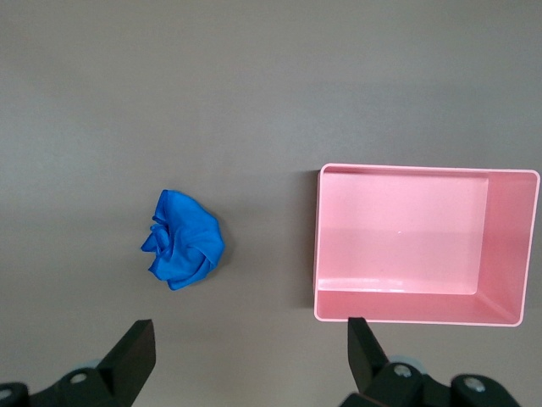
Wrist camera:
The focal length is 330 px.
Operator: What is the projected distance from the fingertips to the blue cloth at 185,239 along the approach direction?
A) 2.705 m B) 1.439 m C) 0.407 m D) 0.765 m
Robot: C
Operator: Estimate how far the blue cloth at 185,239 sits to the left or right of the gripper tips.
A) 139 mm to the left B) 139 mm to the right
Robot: A
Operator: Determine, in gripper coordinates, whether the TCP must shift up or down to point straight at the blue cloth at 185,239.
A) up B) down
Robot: B
